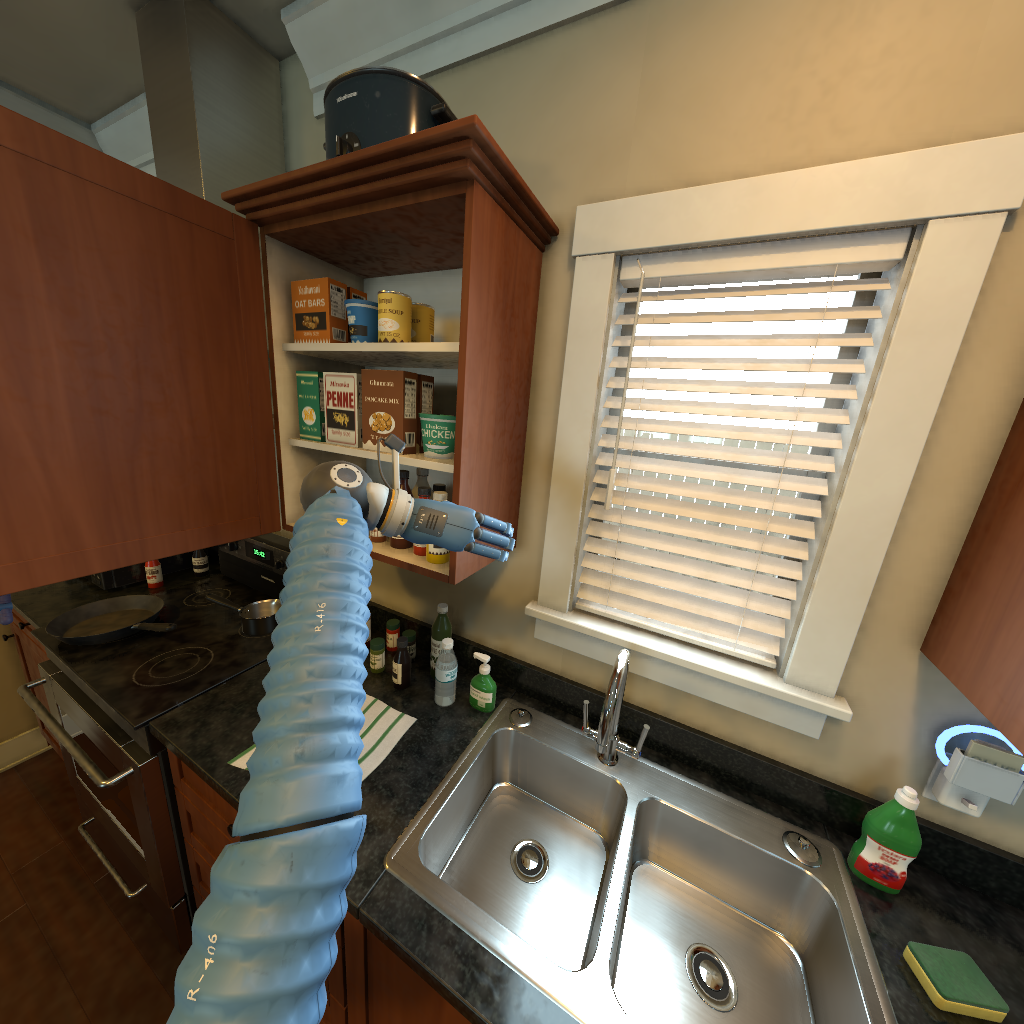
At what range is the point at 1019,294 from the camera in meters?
0.590

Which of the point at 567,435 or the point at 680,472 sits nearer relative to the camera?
the point at 680,472

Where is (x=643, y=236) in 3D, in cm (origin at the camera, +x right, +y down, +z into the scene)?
(27.8, -58.2, 78.7)

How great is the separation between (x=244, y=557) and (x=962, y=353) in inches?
86.32

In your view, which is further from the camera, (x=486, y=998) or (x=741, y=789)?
(x=741, y=789)

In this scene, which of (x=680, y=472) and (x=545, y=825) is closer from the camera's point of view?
(x=680, y=472)

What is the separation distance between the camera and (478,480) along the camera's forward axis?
833mm

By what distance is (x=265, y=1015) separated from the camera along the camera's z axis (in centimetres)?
21.4

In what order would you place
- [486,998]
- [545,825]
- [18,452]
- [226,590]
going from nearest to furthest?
[486,998] < [18,452] < [545,825] < [226,590]

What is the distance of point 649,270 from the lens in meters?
0.814

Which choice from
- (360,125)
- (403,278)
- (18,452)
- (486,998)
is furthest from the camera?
(403,278)

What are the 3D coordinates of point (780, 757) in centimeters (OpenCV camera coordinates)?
(63.3, 57.9, 87.8)

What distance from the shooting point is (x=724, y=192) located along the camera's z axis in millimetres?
713

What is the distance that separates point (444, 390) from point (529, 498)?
405mm

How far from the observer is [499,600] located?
1161 mm

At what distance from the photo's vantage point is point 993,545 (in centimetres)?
60.4

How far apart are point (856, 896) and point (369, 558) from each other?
3.629ft

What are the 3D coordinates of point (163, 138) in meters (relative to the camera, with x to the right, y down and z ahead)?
(-1.016, -1.089, 1.086)

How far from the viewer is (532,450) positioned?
40.01 inches

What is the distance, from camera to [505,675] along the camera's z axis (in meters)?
1.179

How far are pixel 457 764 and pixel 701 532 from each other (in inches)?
32.04

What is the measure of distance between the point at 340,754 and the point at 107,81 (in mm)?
2323

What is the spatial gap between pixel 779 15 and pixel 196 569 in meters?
2.446
